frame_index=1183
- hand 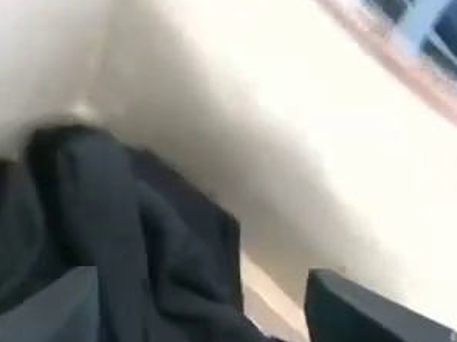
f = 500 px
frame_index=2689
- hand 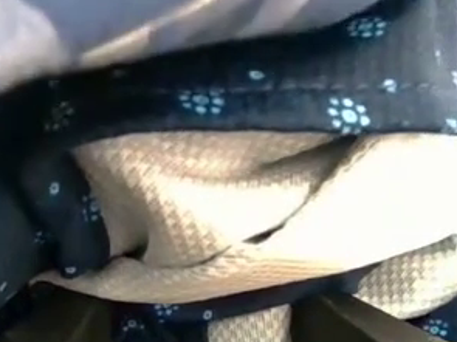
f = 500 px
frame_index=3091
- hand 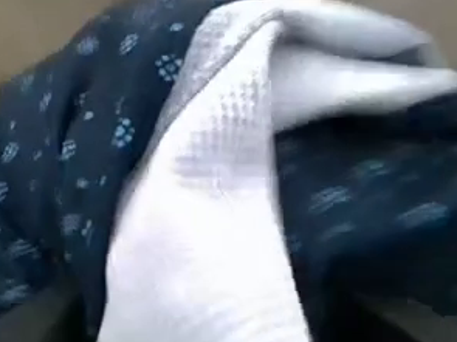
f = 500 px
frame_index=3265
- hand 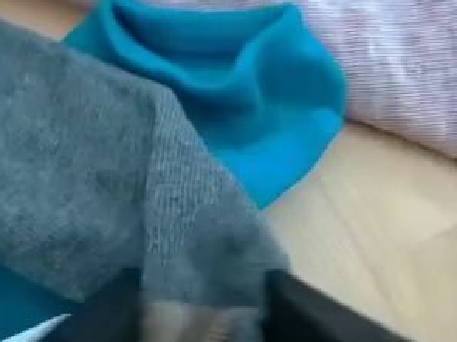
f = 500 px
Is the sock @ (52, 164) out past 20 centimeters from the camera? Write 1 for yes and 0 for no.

0

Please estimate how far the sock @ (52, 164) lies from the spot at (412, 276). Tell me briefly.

Best guess: 10.9 centimeters.

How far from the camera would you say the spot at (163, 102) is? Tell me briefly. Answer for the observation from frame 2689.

Looks like 7.9 centimeters.

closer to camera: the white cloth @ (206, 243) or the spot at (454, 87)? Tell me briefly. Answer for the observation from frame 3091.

The white cloth @ (206, 243), it seems.

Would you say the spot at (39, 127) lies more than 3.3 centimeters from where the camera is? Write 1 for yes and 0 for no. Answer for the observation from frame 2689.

1

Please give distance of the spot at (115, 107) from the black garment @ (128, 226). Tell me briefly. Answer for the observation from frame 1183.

Roughly 18.1 centimeters in a straight line.

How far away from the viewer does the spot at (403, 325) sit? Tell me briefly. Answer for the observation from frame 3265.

Maybe 14.9 centimeters.

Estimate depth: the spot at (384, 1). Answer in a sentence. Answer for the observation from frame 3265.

I'd say 15.7 centimeters.

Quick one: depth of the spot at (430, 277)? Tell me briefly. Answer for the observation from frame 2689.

Depth: 10.0 centimeters.

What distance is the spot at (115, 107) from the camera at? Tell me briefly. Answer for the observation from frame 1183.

Estimated at 32.6 centimeters.

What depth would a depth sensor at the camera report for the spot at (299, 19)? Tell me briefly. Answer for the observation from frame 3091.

Roughly 10.3 centimeters from the viewpoint.

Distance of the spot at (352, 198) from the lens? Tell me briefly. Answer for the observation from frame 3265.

Roughly 16.0 centimeters.

